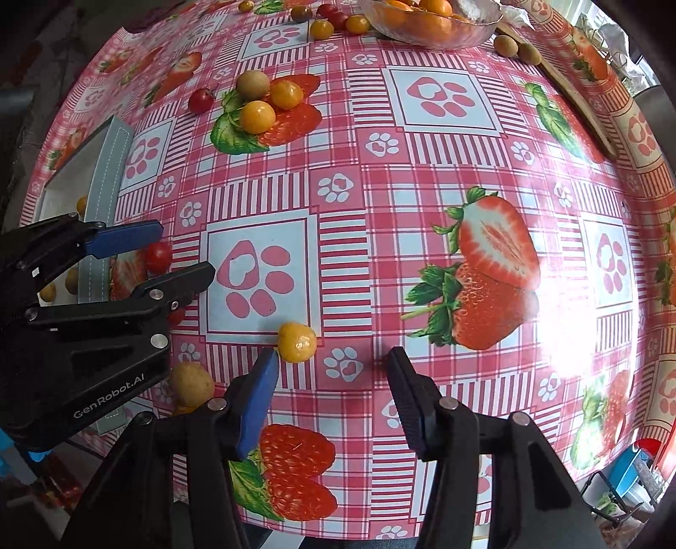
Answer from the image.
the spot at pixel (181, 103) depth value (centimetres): 17
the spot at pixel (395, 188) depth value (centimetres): 13
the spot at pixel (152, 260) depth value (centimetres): 14
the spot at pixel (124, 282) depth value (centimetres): 16
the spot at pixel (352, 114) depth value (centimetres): 14
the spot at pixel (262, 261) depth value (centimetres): 14
